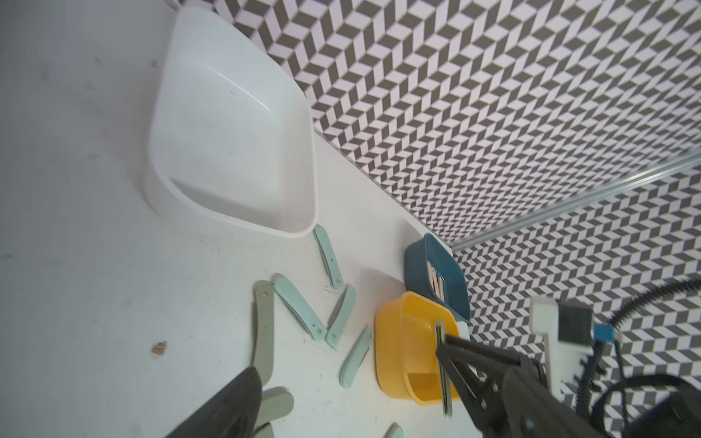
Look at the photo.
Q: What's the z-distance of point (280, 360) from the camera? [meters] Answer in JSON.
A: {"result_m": 0.283}
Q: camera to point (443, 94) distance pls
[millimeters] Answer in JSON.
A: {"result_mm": 474}
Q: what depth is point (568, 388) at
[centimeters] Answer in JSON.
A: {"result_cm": 21.8}
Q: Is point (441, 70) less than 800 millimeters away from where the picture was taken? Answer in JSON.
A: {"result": true}
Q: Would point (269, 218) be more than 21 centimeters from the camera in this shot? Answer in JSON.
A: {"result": true}
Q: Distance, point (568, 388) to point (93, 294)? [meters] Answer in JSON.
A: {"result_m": 0.397}
